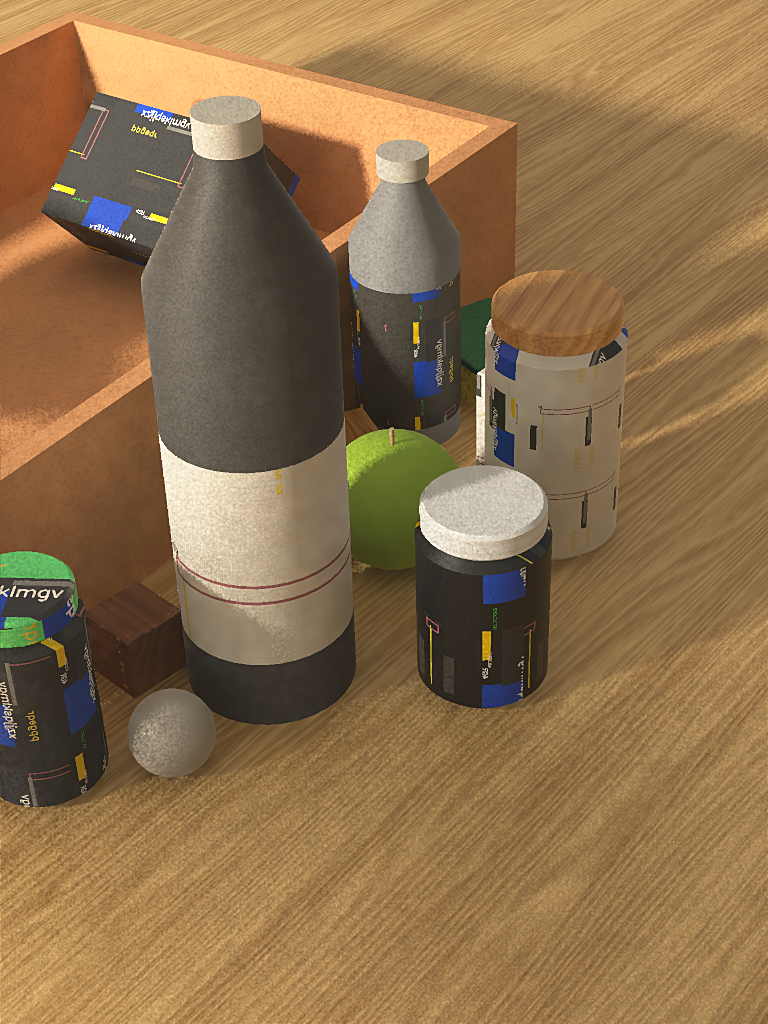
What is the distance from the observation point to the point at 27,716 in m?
0.815

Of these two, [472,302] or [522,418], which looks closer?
[522,418]

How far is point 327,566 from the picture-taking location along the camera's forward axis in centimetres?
85.9

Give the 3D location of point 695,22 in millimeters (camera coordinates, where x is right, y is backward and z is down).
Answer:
(287, -1643, -451)

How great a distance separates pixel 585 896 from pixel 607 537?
0.259 metres

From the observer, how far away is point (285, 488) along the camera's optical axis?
81.7 cm

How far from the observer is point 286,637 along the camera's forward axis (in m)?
0.868

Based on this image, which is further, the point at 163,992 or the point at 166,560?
the point at 166,560

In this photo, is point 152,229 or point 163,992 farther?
point 152,229

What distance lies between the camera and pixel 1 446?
1103mm

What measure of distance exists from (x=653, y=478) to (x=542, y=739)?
236 millimetres

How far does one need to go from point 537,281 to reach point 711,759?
27.0 centimetres

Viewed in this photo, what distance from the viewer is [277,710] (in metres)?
0.894

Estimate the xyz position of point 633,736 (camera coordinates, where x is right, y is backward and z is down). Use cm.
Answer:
(12.4, -88.5, 11.1)

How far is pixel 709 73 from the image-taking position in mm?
1548

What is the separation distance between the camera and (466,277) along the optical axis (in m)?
1.198

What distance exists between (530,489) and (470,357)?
26.8 centimetres
